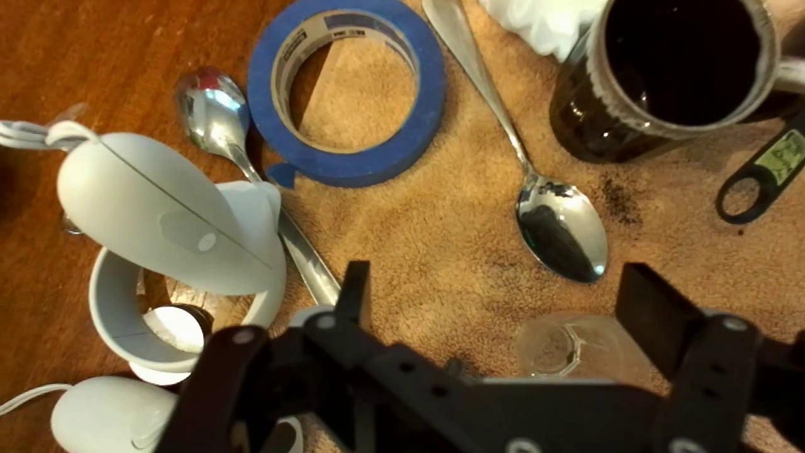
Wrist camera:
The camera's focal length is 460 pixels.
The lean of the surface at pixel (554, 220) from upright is 83°.
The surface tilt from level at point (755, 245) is 3°.
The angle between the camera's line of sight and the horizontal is 82°.
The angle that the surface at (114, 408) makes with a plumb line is 57°.
